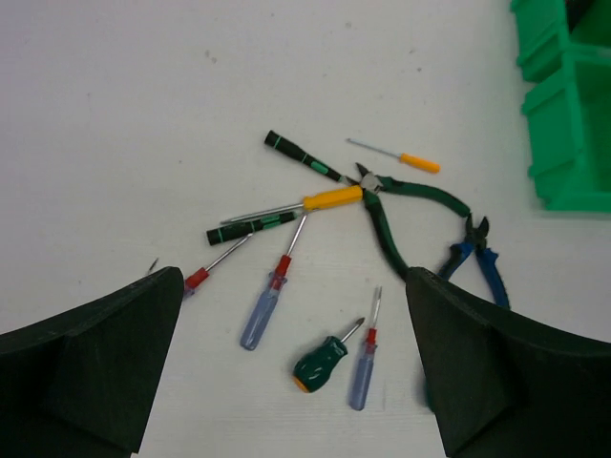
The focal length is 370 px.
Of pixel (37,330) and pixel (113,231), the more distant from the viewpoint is pixel (113,231).
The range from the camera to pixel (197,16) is 44 centimeters.
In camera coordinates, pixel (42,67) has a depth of 40 centimeters.
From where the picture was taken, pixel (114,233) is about 38 centimeters away.
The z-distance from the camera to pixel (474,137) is 47 centimeters.
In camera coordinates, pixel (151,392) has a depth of 12 centimeters.
